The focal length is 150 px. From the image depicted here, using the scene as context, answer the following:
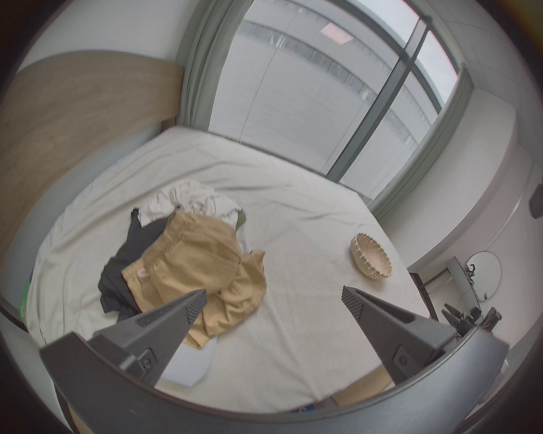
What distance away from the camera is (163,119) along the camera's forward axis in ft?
2.385

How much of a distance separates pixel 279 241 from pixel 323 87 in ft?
4.367

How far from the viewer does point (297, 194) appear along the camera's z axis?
0.865 meters

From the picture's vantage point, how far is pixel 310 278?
48.1cm

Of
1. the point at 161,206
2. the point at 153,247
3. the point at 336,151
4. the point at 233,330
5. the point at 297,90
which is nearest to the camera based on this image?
the point at 153,247

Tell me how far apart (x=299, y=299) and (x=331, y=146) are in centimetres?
143.9

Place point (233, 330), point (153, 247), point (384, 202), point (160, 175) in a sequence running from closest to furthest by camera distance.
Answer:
point (153, 247) < point (233, 330) < point (160, 175) < point (384, 202)

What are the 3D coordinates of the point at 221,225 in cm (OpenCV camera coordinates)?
(-10.3, 1.8, 29.5)

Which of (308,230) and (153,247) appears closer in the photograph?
(153,247)

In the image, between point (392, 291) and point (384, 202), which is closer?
point (392, 291)

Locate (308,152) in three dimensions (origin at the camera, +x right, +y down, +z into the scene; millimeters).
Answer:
(371, -641, 1360)

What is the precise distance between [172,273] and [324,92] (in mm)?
1536

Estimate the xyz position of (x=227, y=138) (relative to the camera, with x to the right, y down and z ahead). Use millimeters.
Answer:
(-388, -702, 1183)

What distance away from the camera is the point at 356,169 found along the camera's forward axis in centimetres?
140.7

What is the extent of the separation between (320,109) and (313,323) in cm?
149.4

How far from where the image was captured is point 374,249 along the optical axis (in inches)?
28.53

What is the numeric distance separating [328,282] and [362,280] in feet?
0.693

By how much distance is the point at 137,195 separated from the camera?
0.387 metres

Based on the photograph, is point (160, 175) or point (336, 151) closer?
point (160, 175)

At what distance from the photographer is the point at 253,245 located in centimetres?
48.6

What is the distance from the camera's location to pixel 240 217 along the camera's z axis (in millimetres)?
532

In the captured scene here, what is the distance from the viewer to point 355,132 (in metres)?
1.229

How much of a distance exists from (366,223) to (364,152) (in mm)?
766
